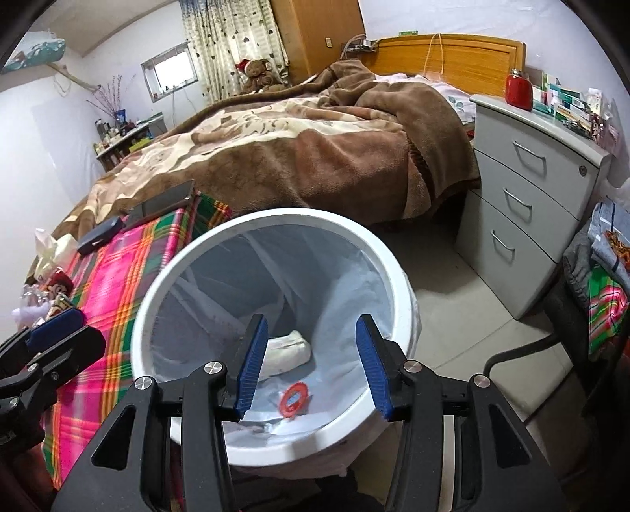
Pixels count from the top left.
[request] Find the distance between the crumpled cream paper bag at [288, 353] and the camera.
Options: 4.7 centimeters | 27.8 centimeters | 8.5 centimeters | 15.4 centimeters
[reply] 27.8 centimeters
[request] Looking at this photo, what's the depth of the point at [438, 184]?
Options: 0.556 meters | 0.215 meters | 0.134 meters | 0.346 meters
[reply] 0.556 meters
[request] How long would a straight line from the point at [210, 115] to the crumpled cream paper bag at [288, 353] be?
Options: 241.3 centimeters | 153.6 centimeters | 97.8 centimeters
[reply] 153.6 centimeters
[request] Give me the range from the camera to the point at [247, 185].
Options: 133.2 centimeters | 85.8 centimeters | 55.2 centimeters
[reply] 55.2 centimeters
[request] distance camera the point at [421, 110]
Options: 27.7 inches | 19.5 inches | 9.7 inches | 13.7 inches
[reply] 19.5 inches
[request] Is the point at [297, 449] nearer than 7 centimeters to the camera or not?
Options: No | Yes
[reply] No
